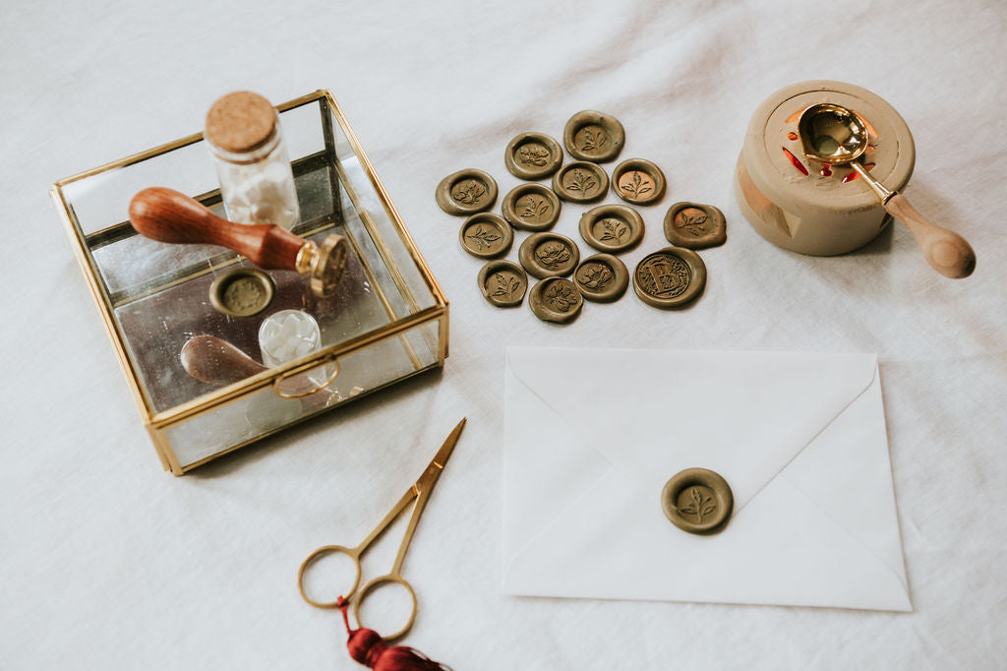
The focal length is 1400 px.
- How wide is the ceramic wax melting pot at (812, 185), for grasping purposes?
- 8.4 centimeters.
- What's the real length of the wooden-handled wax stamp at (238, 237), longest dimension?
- 9.0 centimeters.
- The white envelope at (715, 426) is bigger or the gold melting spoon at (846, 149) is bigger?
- The white envelope.
